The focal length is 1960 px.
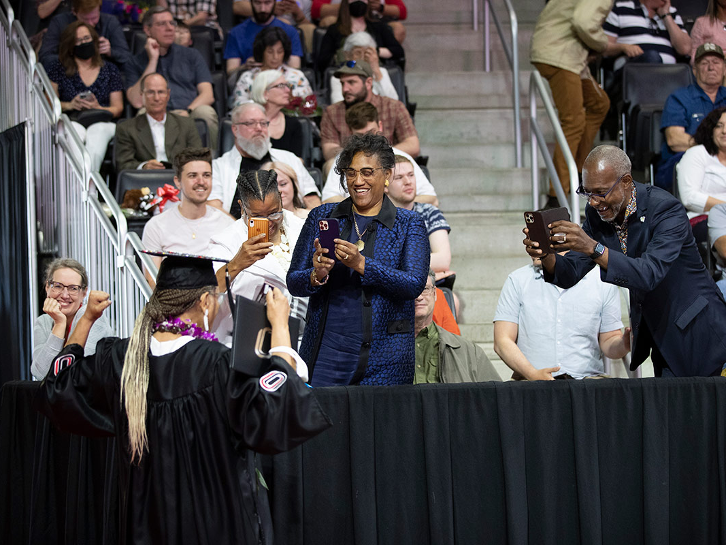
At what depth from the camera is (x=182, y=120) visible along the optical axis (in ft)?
45.8

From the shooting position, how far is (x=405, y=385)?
695 centimetres

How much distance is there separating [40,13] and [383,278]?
9.85 meters

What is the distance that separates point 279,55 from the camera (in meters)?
15.4

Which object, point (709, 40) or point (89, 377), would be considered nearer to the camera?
point (89, 377)

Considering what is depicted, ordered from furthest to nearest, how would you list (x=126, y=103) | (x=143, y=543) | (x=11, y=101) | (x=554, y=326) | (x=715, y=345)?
(x=126, y=103)
(x=11, y=101)
(x=554, y=326)
(x=715, y=345)
(x=143, y=543)

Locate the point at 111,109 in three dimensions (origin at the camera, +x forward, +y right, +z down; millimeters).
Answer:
(14965, -1921, -1244)

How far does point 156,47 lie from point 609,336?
6.56 meters

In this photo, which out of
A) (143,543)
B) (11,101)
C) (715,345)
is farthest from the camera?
(11,101)

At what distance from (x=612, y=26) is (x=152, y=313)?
11.8m

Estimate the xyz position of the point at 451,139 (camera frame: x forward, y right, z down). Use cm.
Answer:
(1652, 74, -112)

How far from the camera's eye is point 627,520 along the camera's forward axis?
274 inches

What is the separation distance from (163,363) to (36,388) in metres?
1.88

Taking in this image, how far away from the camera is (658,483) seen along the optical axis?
272 inches

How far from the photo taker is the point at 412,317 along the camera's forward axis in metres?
7.67

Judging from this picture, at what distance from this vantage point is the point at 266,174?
8412mm

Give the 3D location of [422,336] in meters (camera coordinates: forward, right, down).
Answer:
(9.54, 0.29, 0.31)

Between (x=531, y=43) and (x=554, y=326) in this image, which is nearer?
(x=554, y=326)

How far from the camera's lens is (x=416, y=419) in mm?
6935

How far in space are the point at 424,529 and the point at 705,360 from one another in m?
1.52

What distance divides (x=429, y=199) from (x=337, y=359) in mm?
5185

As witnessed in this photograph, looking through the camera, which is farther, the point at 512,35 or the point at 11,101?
the point at 512,35

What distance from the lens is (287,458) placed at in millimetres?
6893
